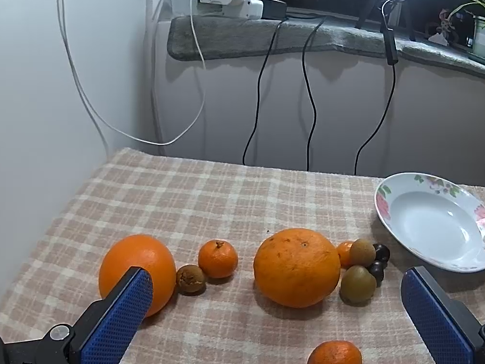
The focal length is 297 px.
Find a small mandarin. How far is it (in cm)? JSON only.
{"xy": [217, 258], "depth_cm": 25.5}
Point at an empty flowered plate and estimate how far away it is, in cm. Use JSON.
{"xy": [437, 227], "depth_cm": 34.0}
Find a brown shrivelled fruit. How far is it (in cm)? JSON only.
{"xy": [190, 279], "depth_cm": 24.1}
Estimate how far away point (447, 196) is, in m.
0.371
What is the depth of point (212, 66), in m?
0.526
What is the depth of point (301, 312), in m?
0.244
